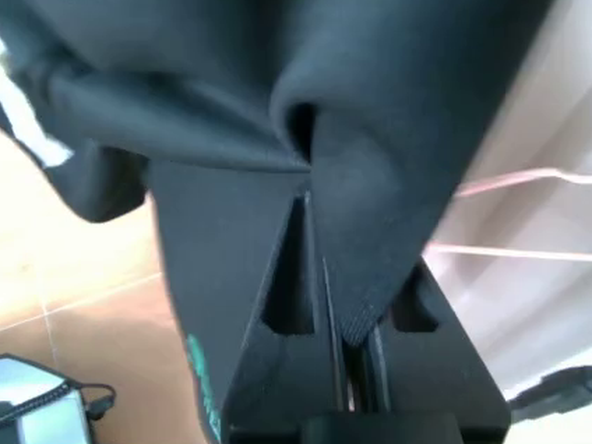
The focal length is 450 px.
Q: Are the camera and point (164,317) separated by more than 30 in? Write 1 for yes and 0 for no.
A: 1
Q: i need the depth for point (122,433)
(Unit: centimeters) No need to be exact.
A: 106
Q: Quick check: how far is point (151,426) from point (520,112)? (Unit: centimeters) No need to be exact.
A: 103
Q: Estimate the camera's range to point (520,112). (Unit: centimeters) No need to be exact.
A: 69
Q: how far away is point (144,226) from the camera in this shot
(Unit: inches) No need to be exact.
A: 53
